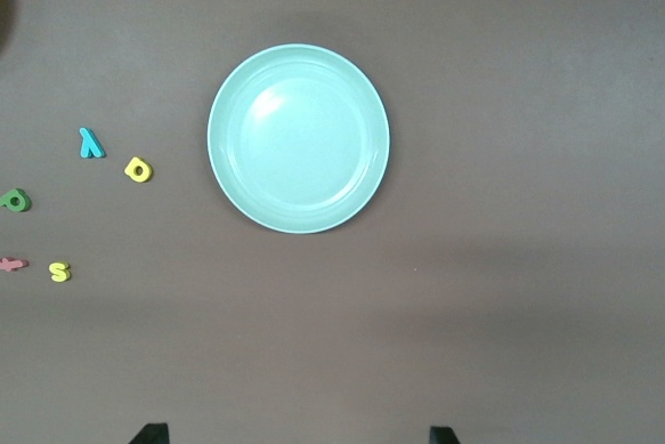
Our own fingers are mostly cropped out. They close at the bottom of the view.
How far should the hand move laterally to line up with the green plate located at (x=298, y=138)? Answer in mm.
From here, 25 mm to the left.
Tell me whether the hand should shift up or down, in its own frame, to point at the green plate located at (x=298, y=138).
It's up in the gripper's frame.
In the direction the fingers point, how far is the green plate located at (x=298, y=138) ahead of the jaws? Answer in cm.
35.8 cm in the pointing direction.
